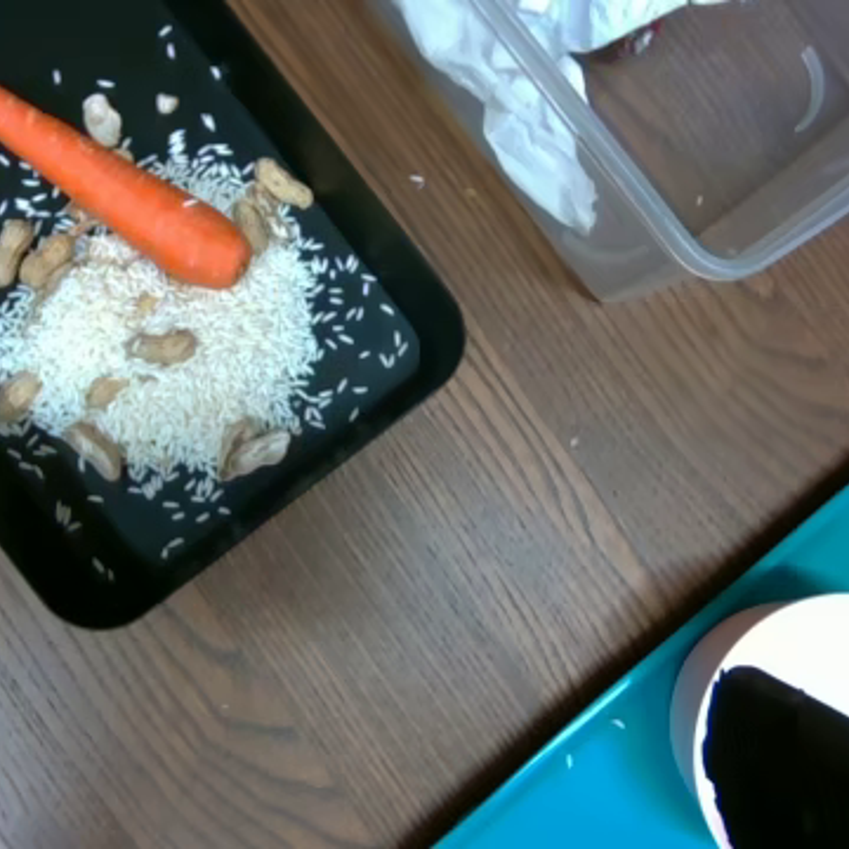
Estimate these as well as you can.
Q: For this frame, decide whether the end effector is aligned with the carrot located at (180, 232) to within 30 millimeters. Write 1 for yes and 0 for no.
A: 0
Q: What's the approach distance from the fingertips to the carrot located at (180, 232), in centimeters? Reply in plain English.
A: Along the tool axis, the carrot located at (180, 232) sits beyond the tool tip by 21.9 centimeters.
